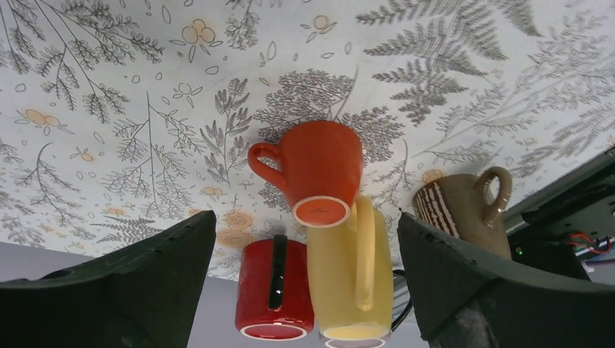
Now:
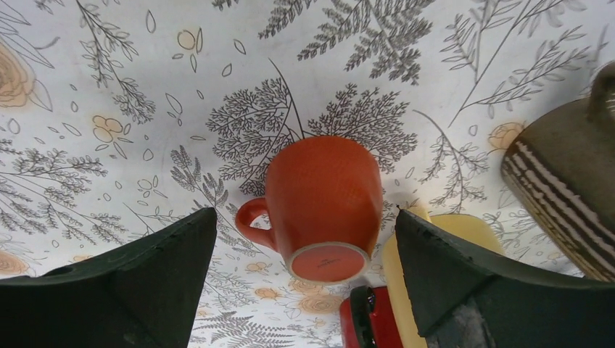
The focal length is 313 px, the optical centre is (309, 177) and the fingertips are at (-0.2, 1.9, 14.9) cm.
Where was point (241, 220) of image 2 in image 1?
[253, 155]
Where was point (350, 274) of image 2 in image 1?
[326, 225]
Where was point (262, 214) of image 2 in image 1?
[269, 157]
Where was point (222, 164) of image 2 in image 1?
[263, 108]
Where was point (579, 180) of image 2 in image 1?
[457, 216]
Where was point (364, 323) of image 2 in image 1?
[277, 267]
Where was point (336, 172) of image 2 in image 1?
[351, 157]
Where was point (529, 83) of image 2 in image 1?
[460, 155]
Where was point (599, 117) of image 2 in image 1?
[478, 188]
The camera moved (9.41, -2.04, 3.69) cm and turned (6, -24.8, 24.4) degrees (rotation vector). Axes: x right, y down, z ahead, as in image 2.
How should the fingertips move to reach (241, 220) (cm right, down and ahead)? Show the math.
Match in image 1: (253, 155)
Lens distortion: small
Without the rotation = (253, 155) rotated by (-6, 24.8, -24.4) degrees = (390, 184)
Shift in x = 390 − 241 = 149 px
Pixels from centre = 390 − 309 = 81 px
Depth = (focal length × move right − pixels from centre × move ahead) ÷ shift = (313 × 9.41 − 81 × 3.69) ÷ 149 = (2945.33 − 298.89) ÷ 149 = 2646.44 ÷ 149 = 17.8 cm
Right of the camera = (x − centre x) × depth ÷ focal length = (241 − 309) × 17.8 ÷ 313 = -3.9 cm
Down from the camera = (y − centre y) × depth ÷ focal length = (220 − 177) × 17.8 ÷ 313 = 2.4 cm
Offset = (right, down, depth) − fingertips = (-3.9, 2.4, 17.8) − (-0.2, 1.9, 14.9) = (-3.7, 0.5, 2.9) cm
Is that point where the fingertips would close? no
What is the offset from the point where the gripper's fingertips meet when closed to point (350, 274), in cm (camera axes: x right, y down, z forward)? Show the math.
Match in image 1: (326, 225)
Lens distortion: small
Without the rotation = (326, 225) rotated by (-6, 24.8, -24.4) degrees = (503, 223)
Shift in x = 503 − 350 = 153 px
Pixels from centre = 503 − 309 = 194 px
Depth = (focal length × move right − pixels from centre × move ahead) ÷ shift = (313 × 9.41 − 194 × 3.69) ÷ 153 = (2945.33 − 715.86) ÷ 153 = 2229.47 ÷ 153 = 14.6 cm
Right of the camera = (x − centre x) × depth ÷ focal length = (350 − 309) × 14.6 ÷ 313 = 1.9 cm
Down from the camera = (y − centre y) × depth ÷ focal length = (274 − 177) × 14.6 ÷ 313 = 4.5 cm
Offset = (right, down, depth) − fingertips = (1.9, 4.5, 14.6) − (-0.2, 1.9, 14.9) = (2.1, 2.6, -0.3) cm
Is that point where the fingertips would close? maybe
